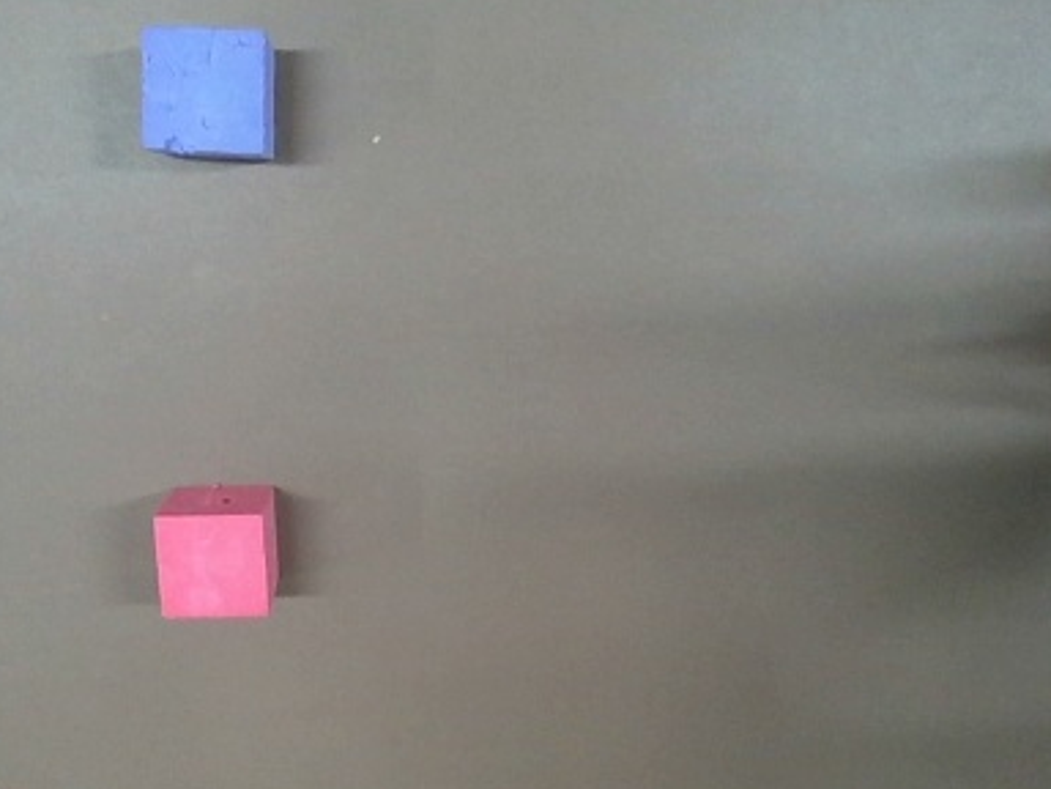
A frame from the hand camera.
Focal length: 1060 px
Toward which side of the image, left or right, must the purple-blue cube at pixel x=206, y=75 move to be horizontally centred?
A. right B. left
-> A
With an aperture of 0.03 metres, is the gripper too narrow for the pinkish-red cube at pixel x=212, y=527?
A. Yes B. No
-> A
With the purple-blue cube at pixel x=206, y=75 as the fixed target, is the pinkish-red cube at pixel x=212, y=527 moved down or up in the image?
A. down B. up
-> B
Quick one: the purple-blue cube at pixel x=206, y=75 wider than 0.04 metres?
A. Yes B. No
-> A
